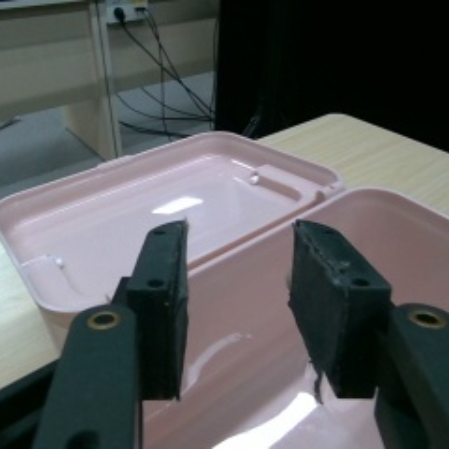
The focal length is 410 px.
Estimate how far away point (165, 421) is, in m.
0.255
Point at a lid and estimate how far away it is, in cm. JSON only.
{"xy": [214, 180], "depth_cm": 35.6}
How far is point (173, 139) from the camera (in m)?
1.908
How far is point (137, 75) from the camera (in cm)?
161.1
